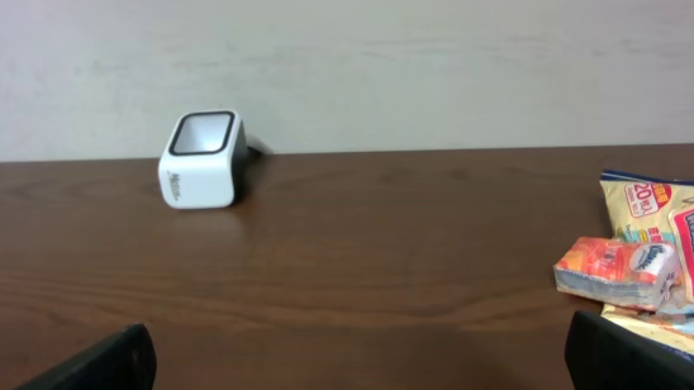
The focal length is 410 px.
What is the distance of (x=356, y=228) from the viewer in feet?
1.442

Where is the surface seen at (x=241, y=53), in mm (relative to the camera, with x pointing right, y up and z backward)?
(-140, 187, -550)

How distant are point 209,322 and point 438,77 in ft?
1.321

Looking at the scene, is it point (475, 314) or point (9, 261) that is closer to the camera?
point (475, 314)

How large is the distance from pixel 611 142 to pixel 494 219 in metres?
0.262

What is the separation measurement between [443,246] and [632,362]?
33.5 centimetres

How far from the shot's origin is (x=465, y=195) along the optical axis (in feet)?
1.595

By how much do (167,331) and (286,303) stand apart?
0.318ft

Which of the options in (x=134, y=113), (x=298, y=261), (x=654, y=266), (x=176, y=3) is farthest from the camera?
(x=134, y=113)

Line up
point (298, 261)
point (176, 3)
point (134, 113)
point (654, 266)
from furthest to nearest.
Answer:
point (134, 113), point (176, 3), point (298, 261), point (654, 266)

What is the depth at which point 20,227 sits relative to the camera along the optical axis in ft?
1.592

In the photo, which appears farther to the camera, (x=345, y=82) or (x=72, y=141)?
(x=72, y=141)

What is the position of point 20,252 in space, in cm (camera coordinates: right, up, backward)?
(-34.8, -6.2, -43.7)

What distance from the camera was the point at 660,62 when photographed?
0.508 metres

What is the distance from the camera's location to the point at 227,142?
0.480 meters

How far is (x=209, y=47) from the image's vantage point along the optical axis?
550 millimetres

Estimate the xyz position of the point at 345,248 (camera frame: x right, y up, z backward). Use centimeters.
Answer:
(-0.2, -5.4, -40.9)

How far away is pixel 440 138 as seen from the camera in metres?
0.579

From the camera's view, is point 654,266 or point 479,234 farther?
point 479,234

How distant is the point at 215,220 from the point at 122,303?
13.7 cm

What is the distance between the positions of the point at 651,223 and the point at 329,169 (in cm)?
36.9

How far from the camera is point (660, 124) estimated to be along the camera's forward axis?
54.4cm

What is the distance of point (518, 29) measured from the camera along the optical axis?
1.652 ft
